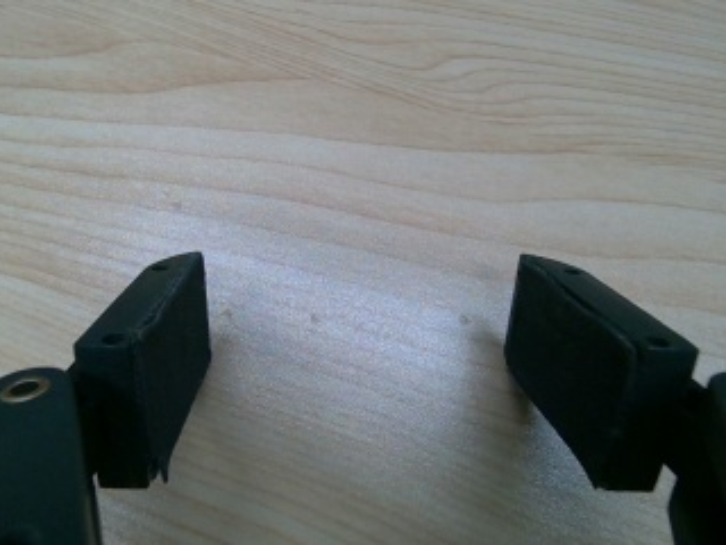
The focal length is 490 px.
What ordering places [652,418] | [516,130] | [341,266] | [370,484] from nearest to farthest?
[652,418] → [370,484] → [341,266] → [516,130]

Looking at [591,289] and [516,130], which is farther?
[516,130]

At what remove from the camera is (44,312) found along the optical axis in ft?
0.339

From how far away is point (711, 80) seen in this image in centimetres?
15.7

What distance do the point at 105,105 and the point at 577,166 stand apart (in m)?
0.131

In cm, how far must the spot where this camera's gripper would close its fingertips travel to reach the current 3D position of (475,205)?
4.0

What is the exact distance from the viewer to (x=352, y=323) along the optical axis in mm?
109

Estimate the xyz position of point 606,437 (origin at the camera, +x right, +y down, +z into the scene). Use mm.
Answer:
(33, 23, 71)

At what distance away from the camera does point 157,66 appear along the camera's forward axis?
14.3cm

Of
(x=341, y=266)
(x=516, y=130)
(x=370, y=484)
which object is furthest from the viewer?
(x=516, y=130)

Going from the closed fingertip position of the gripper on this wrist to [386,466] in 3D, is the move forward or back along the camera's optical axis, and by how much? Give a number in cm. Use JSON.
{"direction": "back", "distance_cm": 1.8}

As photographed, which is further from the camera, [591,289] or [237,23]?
[237,23]

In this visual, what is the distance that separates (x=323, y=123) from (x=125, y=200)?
57mm

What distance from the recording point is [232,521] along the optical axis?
88 mm

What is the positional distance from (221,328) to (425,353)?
44 millimetres

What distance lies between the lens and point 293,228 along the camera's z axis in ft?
0.392

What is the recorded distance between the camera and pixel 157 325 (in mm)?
67

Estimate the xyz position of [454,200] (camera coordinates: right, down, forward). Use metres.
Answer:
(0.023, -0.018, 0.127)

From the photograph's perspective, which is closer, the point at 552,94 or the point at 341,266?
the point at 341,266

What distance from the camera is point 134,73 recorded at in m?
0.141

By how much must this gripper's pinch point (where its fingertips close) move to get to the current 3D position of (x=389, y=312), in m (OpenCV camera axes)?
(0.007, 0.002, -0.002)

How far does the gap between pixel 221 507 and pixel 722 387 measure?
0.263 feet

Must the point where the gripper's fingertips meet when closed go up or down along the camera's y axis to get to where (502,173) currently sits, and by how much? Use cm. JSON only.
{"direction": "up", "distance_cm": 3.2}

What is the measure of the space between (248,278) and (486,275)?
5.5 cm

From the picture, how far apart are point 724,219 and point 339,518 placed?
118mm

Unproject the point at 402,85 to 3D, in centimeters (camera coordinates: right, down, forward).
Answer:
(1.1, -5.5, 14.6)

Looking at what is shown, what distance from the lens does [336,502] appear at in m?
0.091
